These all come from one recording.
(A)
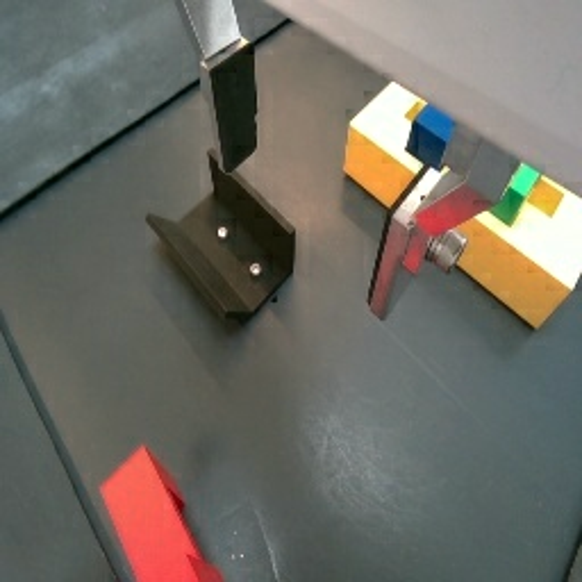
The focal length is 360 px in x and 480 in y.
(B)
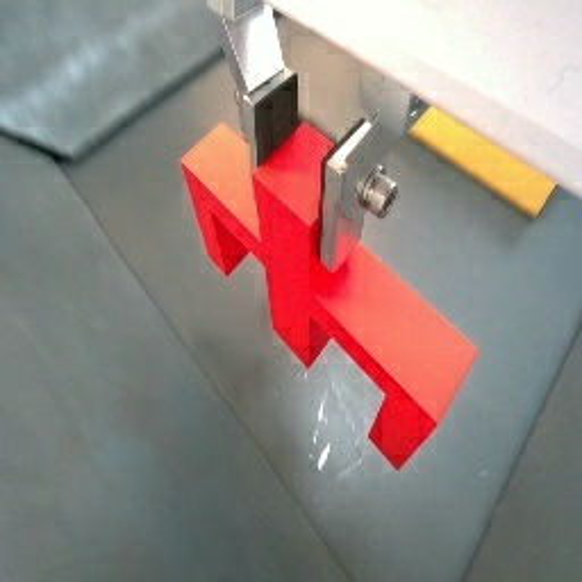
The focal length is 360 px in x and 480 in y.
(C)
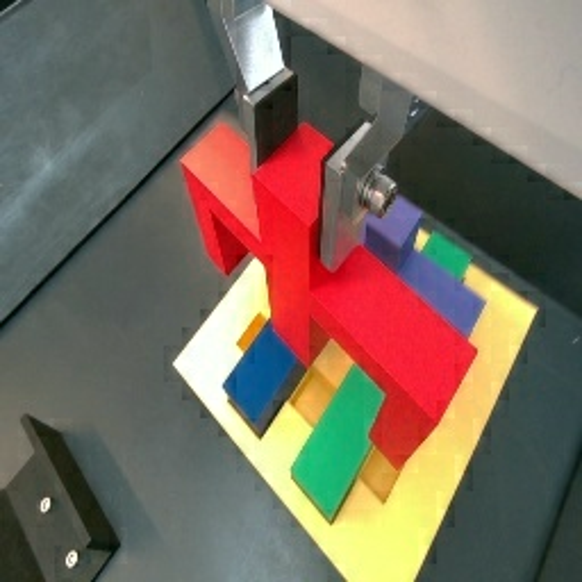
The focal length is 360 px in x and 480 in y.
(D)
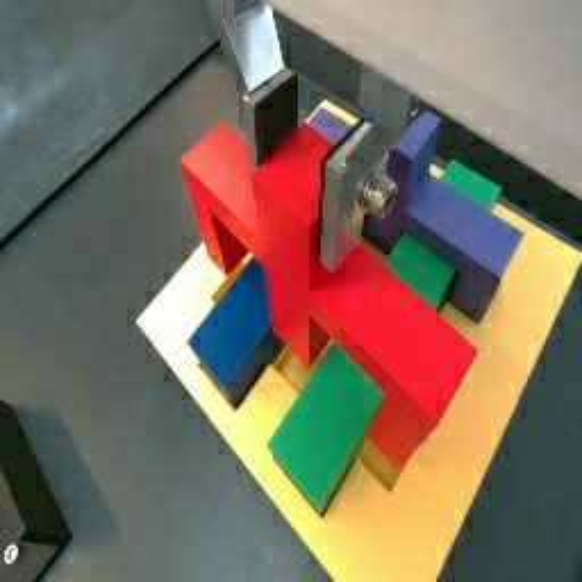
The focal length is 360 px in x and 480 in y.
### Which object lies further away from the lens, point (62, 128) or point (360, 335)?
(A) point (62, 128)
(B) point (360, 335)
A

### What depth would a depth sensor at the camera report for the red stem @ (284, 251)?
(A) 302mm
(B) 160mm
B

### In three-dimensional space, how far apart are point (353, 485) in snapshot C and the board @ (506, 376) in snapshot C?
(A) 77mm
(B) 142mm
B

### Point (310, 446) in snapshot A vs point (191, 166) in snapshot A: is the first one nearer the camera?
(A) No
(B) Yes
B

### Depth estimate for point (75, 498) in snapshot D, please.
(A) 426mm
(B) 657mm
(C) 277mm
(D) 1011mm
C

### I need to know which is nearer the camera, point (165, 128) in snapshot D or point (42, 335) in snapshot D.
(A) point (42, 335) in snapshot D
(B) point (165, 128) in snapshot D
A

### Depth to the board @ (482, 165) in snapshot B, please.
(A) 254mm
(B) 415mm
B

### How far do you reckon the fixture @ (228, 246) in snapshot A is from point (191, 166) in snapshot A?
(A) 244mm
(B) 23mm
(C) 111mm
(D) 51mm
C

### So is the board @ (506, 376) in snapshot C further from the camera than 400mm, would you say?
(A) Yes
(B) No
B

